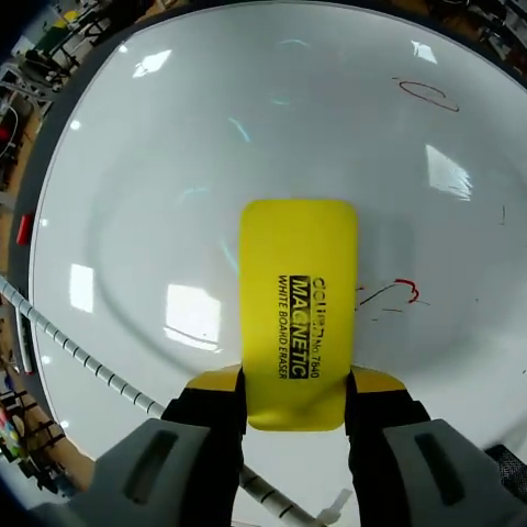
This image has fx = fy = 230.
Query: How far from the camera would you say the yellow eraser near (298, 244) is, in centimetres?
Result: Somewhere near 8.5cm.
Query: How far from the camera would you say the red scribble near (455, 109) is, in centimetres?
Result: Somewhere near 11.9cm.
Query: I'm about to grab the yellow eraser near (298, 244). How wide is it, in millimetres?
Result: About 43mm, judging by the image.
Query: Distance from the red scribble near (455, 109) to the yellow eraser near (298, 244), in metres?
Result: About 0.178m.
